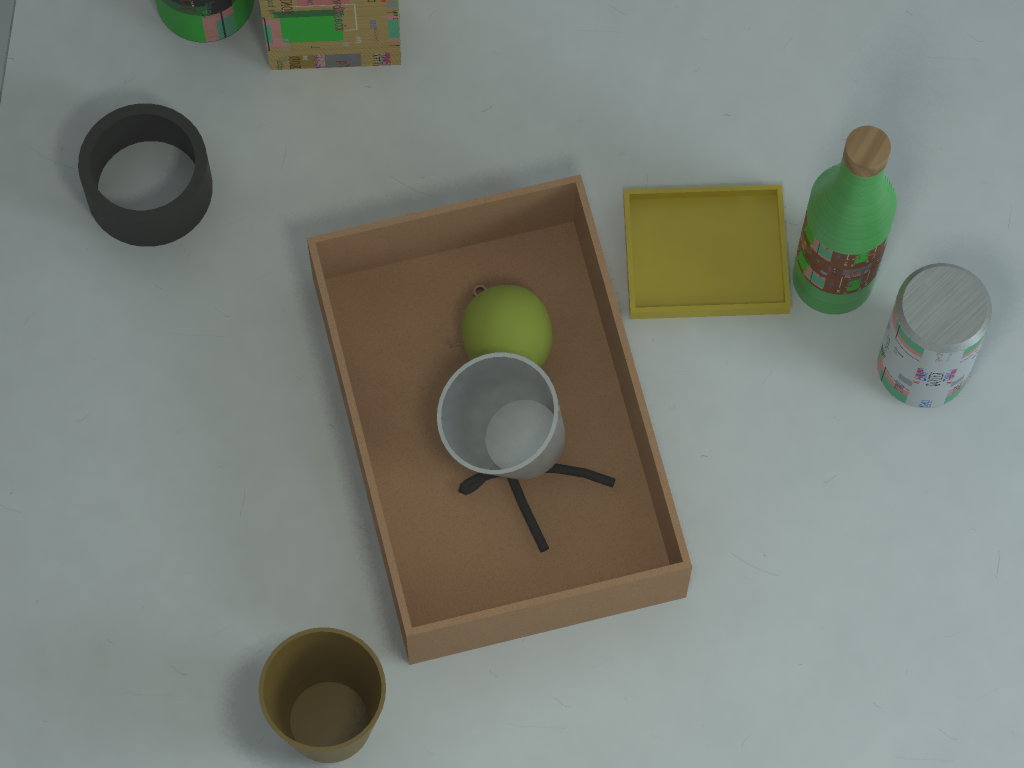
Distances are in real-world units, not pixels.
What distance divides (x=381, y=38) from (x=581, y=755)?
0.546 meters

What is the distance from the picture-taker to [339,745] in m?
2.087

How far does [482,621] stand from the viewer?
2139 millimetres

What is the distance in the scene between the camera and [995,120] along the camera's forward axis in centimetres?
234.0

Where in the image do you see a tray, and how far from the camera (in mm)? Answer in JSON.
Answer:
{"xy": [706, 251], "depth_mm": 2300}

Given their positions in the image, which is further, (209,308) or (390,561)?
(209,308)

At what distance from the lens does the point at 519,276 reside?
2293 mm

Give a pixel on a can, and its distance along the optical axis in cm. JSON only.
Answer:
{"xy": [934, 335], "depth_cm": 215.2}

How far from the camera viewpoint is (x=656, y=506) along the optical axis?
221.8 cm

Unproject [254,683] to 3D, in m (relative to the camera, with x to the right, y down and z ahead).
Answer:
(-0.179, 0.208, 2.193)

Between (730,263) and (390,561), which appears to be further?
(730,263)

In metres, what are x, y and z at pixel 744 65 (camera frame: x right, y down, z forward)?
(0.174, -0.238, 2.355)

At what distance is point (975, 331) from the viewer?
2.153 m

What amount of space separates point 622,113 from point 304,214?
248mm

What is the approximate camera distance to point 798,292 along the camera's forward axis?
90.10 inches

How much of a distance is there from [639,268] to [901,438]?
22.6 centimetres

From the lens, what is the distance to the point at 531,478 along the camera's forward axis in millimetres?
2241

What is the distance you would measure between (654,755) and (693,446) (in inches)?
8.95

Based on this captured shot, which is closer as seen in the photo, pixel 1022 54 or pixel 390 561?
pixel 390 561
